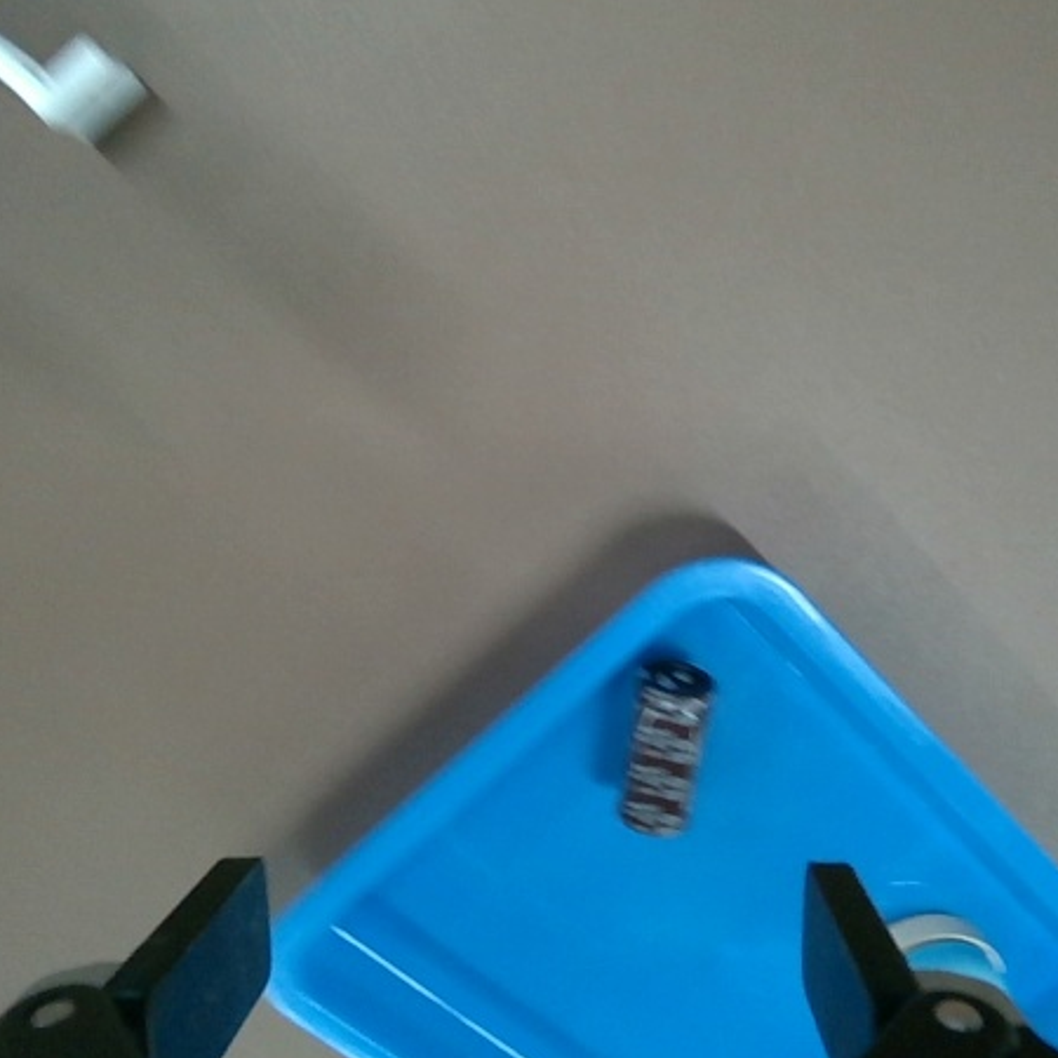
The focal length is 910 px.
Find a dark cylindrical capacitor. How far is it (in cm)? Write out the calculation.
Location: (675, 687)
Endpoints: (651, 832), (681, 661)
Apparent span = sqrt((681 - 651)^2 + (832 - 661)^2) = 174 px
Physical span: about 6.6 cm
Depth = focal length * physical span / apparent span = 910 * 6.6 / 174 = 34.5 cm
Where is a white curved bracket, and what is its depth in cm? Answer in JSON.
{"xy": [85, 92], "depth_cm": 25.1}
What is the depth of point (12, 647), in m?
0.33
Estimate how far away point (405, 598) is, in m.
0.34
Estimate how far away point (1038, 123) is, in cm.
29.9
